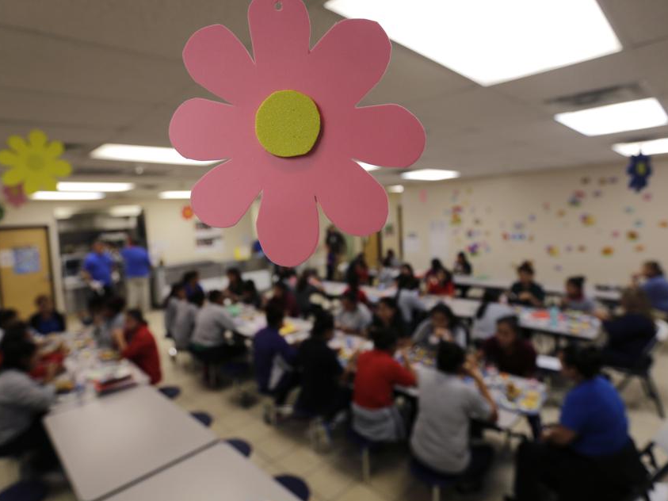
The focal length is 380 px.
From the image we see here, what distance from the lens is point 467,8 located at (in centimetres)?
138

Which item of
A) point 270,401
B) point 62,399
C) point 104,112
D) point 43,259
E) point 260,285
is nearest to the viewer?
point 104,112

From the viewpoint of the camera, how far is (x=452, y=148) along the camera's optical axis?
4.37m

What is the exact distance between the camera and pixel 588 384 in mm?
2370

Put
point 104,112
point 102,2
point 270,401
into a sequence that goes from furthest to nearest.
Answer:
1. point 270,401
2. point 104,112
3. point 102,2

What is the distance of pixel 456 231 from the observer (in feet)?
28.8

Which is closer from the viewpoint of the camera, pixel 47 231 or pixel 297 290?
pixel 297 290

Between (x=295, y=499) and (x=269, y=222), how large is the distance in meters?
1.63

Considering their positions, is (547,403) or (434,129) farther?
(547,403)

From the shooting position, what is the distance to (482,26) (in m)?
1.52

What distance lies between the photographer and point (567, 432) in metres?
2.37

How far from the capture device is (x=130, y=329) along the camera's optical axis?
3895 millimetres

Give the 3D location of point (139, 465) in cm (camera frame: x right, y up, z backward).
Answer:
(-105, -116, -198)

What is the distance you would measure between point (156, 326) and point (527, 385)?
22.0ft

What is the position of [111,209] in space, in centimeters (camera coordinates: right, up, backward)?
(-509, 93, -834)

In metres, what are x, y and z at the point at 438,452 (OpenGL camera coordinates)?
(0.64, -1.24, -2.37)

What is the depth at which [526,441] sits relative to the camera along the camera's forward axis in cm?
262

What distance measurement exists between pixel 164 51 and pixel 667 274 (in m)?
7.88

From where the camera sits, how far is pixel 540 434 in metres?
2.90

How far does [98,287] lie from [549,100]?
7750mm

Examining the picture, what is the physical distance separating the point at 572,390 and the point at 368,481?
161 centimetres

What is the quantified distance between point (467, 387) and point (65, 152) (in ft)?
12.4

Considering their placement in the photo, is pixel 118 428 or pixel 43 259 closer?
pixel 118 428
